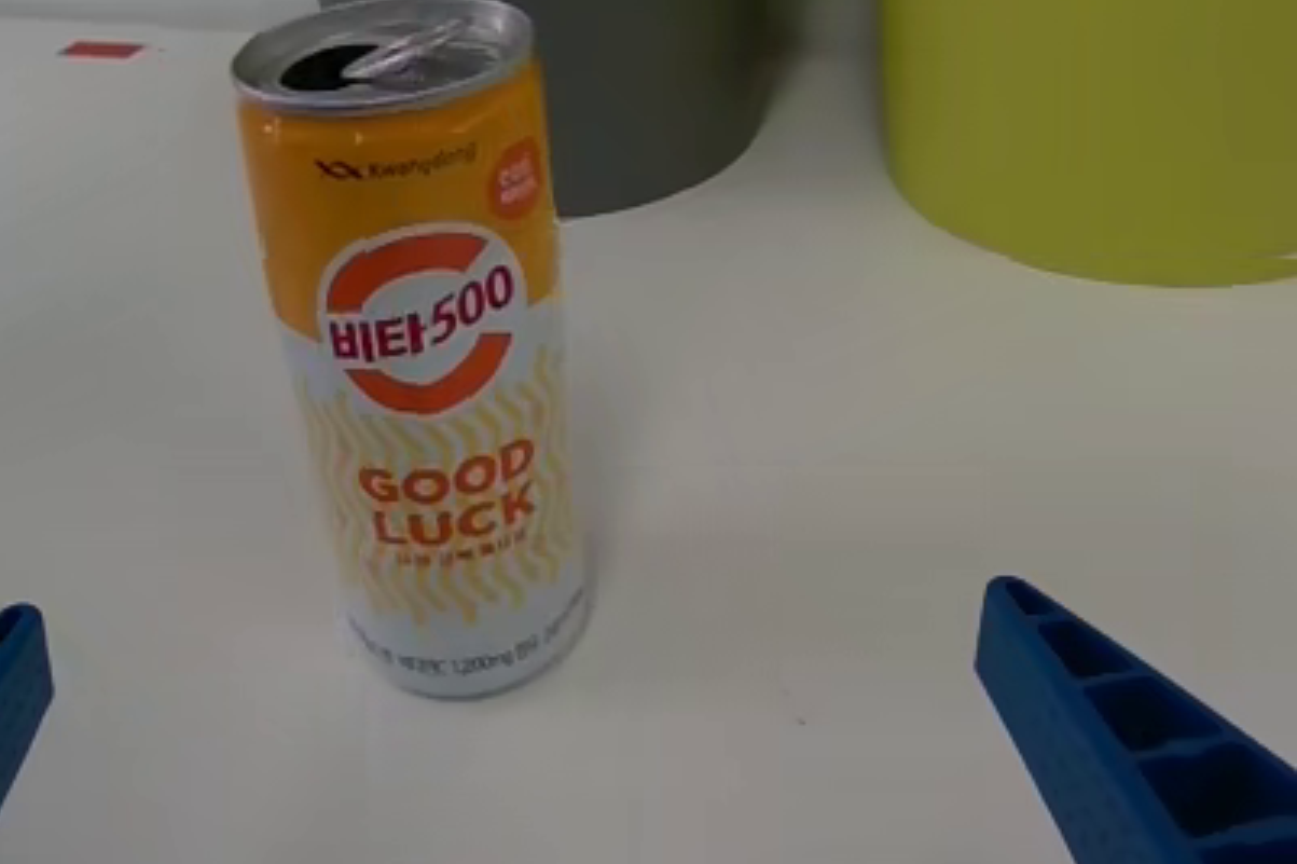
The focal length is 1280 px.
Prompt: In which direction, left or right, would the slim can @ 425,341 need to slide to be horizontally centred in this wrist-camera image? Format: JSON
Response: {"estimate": "right"}

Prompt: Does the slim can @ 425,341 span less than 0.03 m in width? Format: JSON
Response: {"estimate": false}

